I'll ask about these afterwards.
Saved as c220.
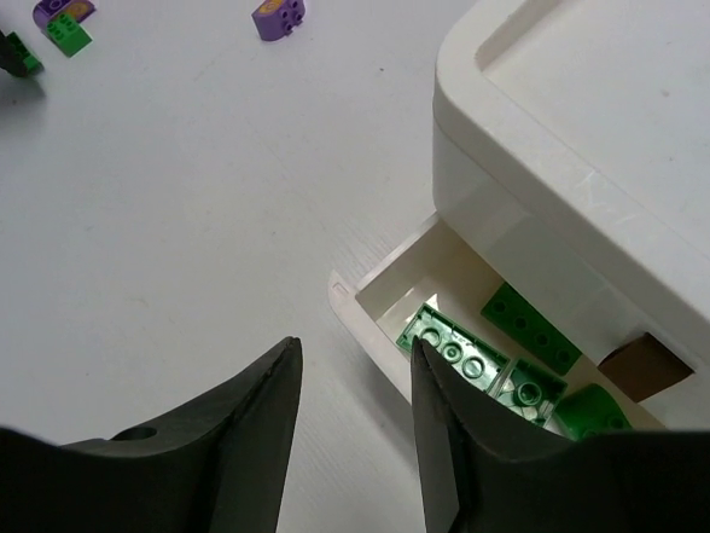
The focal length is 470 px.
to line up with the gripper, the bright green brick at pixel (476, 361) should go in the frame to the left.
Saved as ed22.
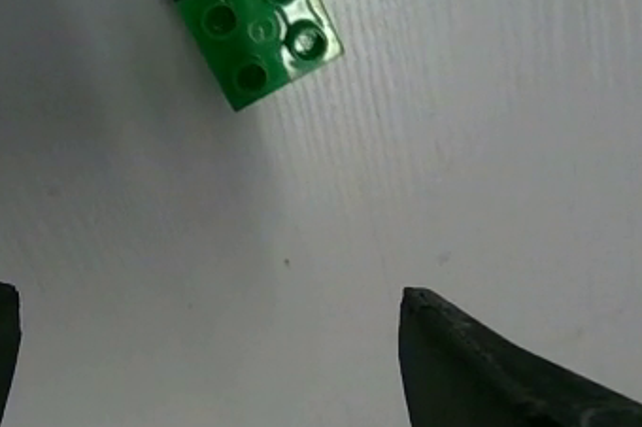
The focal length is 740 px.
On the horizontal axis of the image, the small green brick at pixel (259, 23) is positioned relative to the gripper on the right.
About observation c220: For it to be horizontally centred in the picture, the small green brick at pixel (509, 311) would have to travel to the left.
